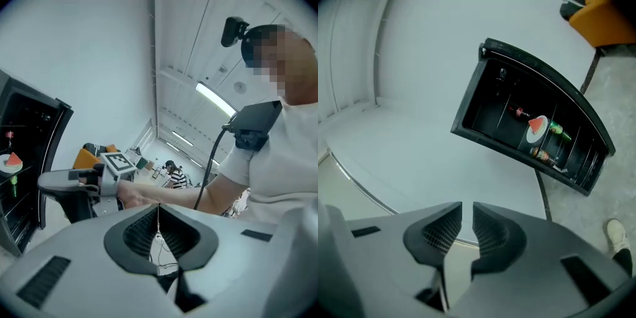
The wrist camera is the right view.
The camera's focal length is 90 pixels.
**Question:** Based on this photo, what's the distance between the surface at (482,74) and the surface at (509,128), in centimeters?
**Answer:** 38.7 centimeters

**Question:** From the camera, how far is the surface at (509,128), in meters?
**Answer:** 0.580 meters

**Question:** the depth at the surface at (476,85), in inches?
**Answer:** 10.6 inches

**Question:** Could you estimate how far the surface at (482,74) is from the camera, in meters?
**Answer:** 0.256 meters

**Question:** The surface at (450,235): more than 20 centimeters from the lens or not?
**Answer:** no

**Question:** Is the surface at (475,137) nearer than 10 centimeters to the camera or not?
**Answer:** no

